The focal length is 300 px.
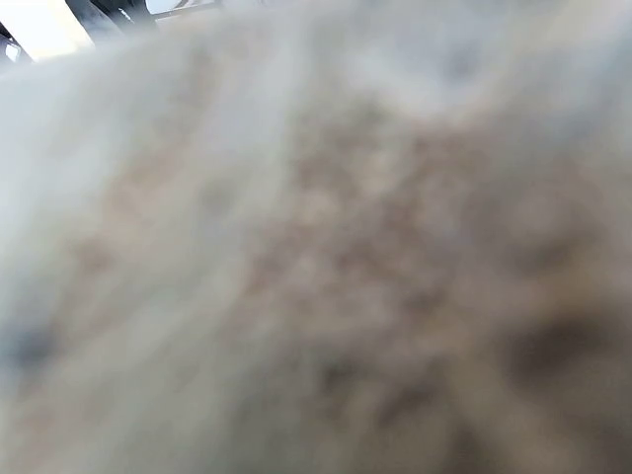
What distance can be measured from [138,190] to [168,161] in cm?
1.1

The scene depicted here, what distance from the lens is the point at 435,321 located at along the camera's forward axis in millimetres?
60

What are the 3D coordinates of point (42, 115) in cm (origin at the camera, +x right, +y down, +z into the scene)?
(-8.3, -4.2, 8.7)

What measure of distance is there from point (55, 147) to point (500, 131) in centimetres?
12.2

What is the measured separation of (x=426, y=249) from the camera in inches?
2.55

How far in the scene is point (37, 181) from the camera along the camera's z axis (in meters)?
0.08

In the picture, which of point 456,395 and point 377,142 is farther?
point 377,142

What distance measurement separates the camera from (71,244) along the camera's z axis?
0.08 m

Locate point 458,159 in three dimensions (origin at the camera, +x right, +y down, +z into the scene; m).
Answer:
(0.031, -0.023, 0.070)

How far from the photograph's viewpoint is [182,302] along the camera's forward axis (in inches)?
2.71

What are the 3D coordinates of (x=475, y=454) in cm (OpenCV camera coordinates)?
(2.5, 3.3, 5.0)

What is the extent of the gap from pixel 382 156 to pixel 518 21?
4.8cm

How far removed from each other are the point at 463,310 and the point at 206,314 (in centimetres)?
5.4

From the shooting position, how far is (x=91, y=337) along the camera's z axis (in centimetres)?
6.7

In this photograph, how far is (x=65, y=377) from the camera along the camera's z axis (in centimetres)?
6.2

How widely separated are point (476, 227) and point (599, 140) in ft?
0.12

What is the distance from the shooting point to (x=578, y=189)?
6.4 centimetres

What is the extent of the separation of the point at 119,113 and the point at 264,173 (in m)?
0.05

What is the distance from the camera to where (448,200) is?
0.07 m
